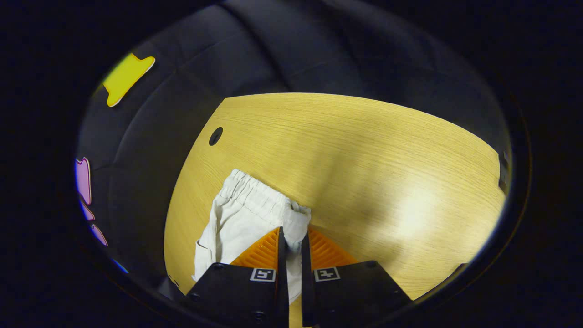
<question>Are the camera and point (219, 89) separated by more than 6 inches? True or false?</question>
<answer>True</answer>
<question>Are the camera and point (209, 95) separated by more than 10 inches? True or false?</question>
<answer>True</answer>
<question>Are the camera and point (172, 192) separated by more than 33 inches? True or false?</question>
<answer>False</answer>
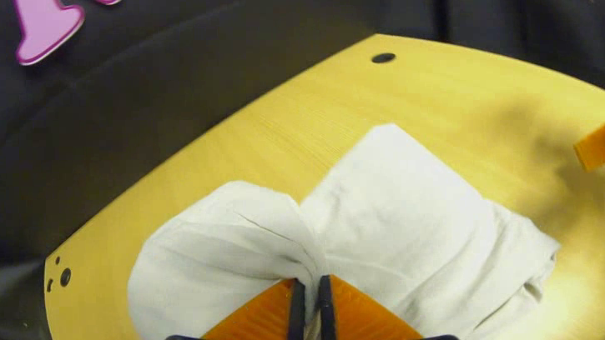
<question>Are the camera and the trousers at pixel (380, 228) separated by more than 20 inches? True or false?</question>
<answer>False</answer>
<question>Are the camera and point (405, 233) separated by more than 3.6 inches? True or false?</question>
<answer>True</answer>
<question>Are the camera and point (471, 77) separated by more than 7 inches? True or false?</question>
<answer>True</answer>
